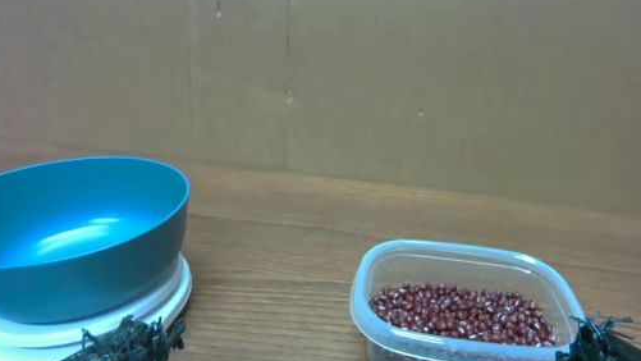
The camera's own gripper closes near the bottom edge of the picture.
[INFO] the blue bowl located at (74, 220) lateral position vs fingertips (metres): 0.271 left
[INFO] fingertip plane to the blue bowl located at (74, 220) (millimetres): 256
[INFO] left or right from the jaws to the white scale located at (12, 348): left
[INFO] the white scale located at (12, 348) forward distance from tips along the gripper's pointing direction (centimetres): 13.2
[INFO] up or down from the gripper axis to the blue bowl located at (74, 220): down
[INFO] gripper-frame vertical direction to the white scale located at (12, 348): down
